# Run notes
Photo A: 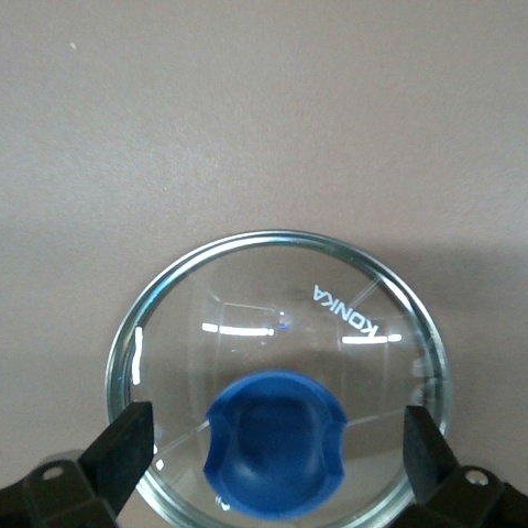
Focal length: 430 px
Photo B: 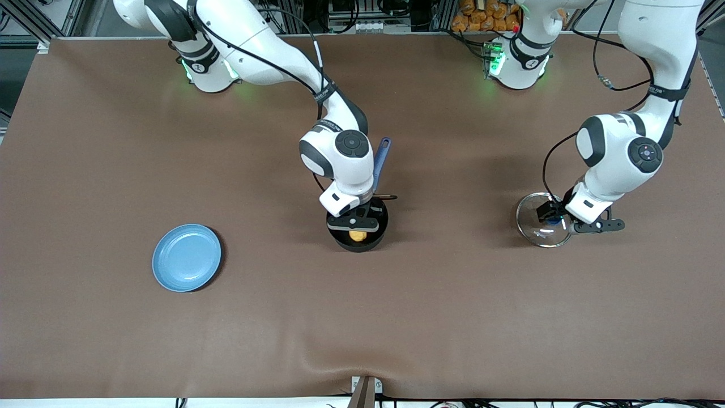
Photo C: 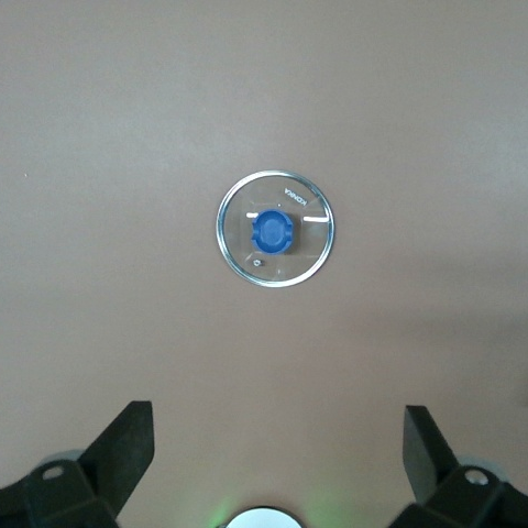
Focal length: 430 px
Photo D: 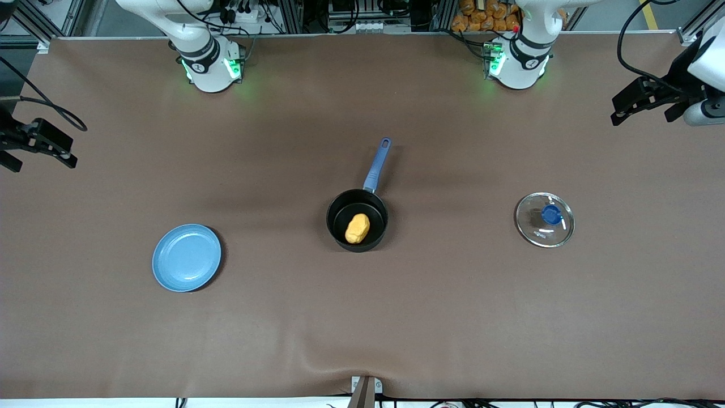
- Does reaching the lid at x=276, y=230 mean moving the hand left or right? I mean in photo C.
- left
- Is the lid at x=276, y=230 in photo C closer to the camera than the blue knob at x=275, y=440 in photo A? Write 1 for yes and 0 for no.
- 0
